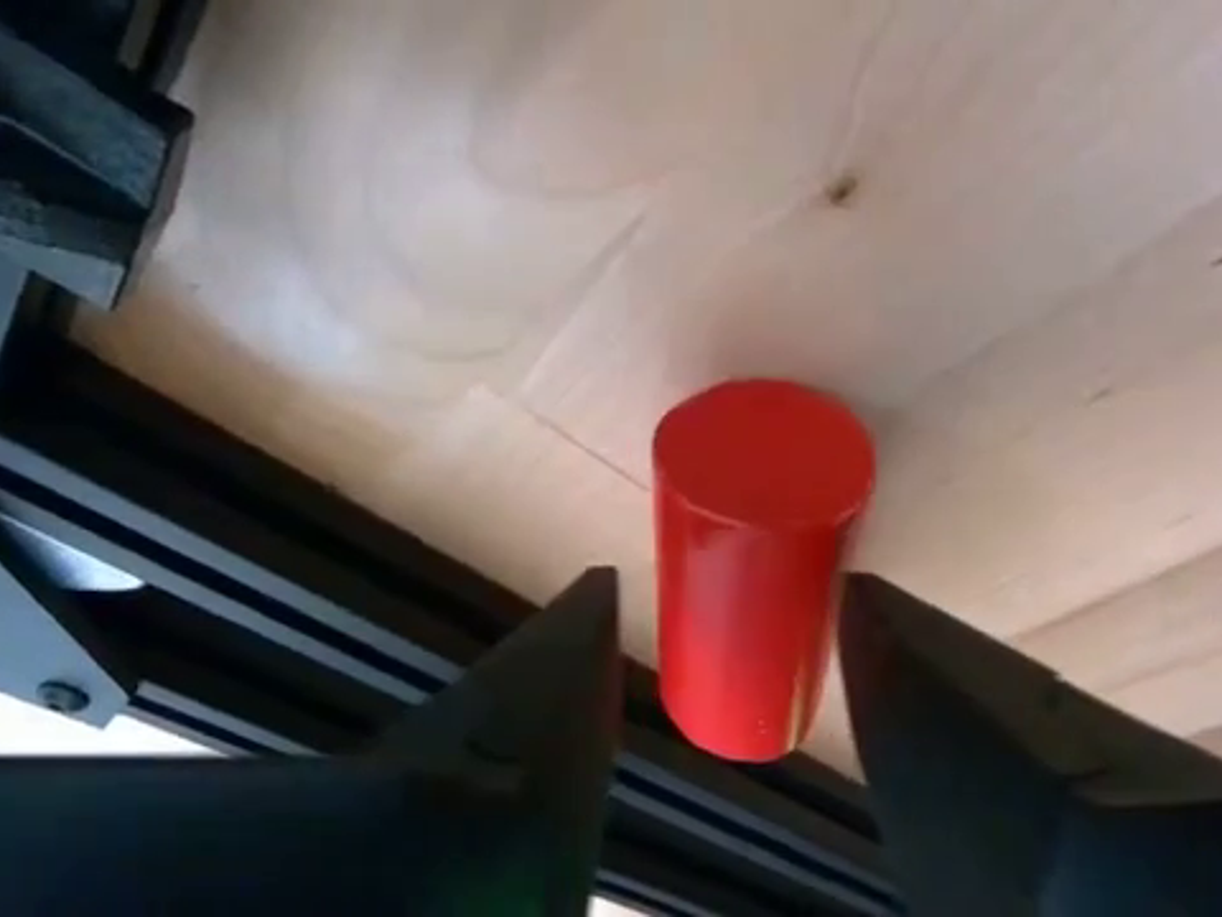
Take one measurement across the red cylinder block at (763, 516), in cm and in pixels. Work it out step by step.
Real span ≈ 6.1 cm
Edges: (763, 380), (763, 760)
Span in the image = 760 - 380 = 380 px
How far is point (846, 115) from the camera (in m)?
0.093
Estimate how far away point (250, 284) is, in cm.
11.7
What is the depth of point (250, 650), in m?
0.173
